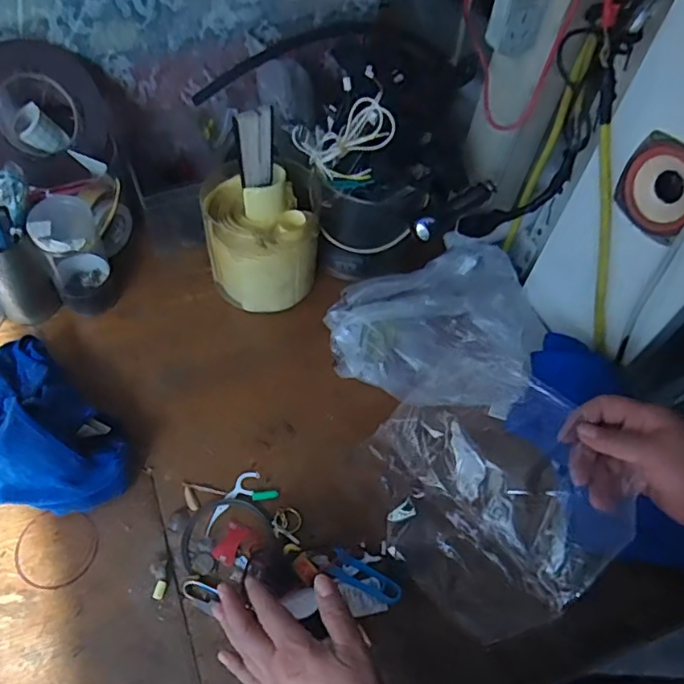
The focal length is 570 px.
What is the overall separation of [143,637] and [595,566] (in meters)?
0.35

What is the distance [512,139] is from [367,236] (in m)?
0.18

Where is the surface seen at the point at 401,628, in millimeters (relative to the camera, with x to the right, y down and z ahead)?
(50, 241, 468)

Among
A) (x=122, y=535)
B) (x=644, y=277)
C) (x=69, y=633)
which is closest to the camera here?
(x=69, y=633)

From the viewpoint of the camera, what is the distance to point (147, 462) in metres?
0.54

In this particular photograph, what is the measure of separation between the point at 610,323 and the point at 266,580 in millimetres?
410

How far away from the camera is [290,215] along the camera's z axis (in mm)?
608

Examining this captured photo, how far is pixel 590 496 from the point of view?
1.413 ft

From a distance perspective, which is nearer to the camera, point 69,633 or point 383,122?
point 69,633

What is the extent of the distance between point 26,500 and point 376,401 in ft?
1.13

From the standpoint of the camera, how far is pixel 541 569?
0.41 metres

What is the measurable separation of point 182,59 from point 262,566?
1.850 feet

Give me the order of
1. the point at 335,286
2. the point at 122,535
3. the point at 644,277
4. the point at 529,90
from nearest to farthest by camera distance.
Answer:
1. the point at 122,535
2. the point at 644,277
3. the point at 529,90
4. the point at 335,286

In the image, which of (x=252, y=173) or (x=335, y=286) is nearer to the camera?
(x=252, y=173)

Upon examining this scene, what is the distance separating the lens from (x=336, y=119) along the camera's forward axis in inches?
23.82

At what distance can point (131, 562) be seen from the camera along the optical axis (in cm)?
48.1

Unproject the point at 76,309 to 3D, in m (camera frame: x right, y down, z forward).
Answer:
(-0.305, -0.037, 0.631)

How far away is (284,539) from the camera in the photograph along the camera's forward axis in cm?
50.5

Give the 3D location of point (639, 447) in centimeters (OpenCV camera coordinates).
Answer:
(20.3, 7.5, 41.3)

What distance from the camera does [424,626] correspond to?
0.47 metres

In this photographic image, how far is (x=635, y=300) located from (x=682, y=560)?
0.749 feet

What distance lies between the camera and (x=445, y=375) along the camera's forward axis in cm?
56.7
